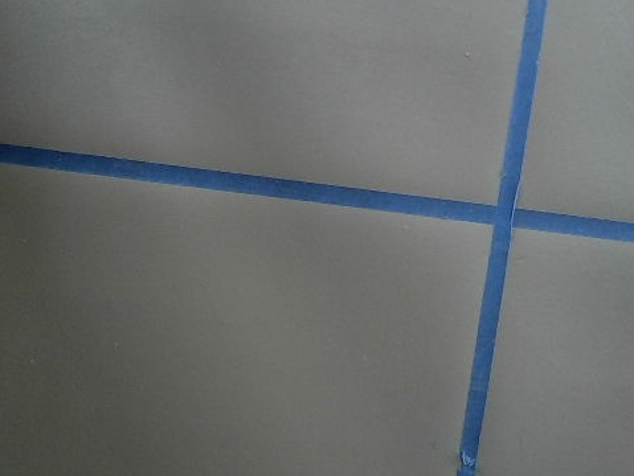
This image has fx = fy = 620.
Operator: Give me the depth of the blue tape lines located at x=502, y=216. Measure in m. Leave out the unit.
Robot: 0.319
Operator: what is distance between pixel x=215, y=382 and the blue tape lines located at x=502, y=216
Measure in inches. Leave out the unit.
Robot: 7.0
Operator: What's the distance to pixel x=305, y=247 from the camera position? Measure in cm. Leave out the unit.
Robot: 32.5
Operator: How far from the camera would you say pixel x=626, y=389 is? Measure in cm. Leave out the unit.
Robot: 32.0
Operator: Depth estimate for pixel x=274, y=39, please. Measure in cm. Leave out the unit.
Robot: 32.1
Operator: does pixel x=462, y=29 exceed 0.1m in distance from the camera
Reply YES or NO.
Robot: YES
